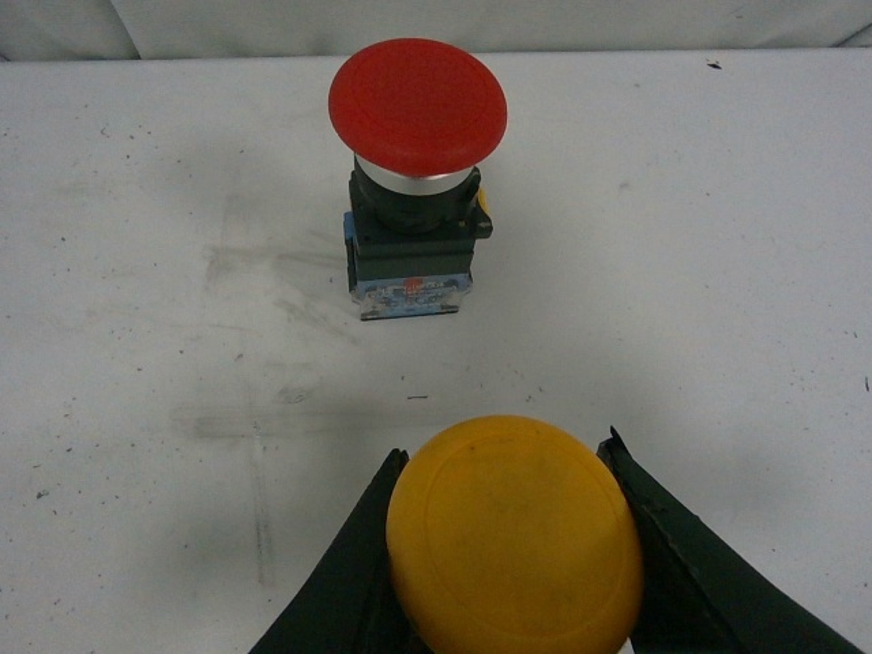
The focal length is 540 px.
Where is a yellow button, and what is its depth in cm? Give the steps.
Location: (512, 541)
Edge pixels: (387, 534), (635, 534)
Size in the image = 635 - 387 = 248 px
Real size ~ 3.5 cm
Depth = focal length * real size / size in the image = 540 * 3.5 / 248 = 7.6 cm
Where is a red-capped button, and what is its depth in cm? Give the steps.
Location: (416, 105)
Edge pixels: (329, 107), (506, 107)
Size in the image = 506 - 329 = 177 px
Real size ~ 3.7 cm
Depth = focal length * real size / size in the image = 540 * 3.7 / 177 = 11.3 cm
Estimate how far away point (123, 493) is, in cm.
14.6
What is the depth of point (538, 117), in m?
0.221
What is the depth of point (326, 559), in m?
0.072
